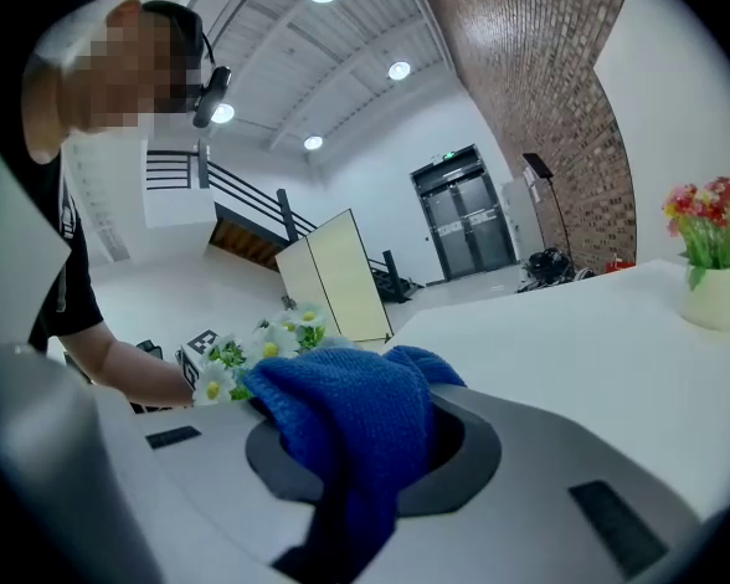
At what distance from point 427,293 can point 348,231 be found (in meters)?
2.74

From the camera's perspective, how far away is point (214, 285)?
10.870ft

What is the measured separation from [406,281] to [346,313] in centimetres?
292.1

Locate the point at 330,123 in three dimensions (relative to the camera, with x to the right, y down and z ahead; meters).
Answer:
(-1.170, -5.327, 4.713)

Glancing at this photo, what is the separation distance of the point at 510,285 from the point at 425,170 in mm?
3666

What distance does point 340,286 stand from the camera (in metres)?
2.67

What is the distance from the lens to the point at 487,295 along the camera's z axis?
9.010 feet

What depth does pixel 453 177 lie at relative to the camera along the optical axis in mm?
4033

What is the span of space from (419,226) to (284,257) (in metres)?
3.55

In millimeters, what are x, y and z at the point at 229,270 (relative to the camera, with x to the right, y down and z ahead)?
(-2953, -449, 3607)

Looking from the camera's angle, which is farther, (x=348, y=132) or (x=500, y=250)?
(x=348, y=132)

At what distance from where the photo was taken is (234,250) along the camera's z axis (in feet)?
11.95

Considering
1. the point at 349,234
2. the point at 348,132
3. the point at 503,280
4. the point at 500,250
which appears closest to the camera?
the point at 349,234

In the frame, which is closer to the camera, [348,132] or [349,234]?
[349,234]

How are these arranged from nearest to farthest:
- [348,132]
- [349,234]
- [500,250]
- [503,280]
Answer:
[349,234] → [503,280] → [500,250] → [348,132]

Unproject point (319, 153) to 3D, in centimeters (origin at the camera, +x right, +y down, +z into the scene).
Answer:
(-168.5, -492.3, 571.9)

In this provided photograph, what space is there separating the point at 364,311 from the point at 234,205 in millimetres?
3750

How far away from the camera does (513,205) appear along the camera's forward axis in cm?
284.7

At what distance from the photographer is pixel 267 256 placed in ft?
13.17

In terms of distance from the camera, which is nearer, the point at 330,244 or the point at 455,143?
the point at 330,244

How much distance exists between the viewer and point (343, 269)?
256.3cm

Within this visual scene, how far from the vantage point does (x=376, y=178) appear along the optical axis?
5.00 meters

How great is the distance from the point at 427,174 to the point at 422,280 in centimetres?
293.4
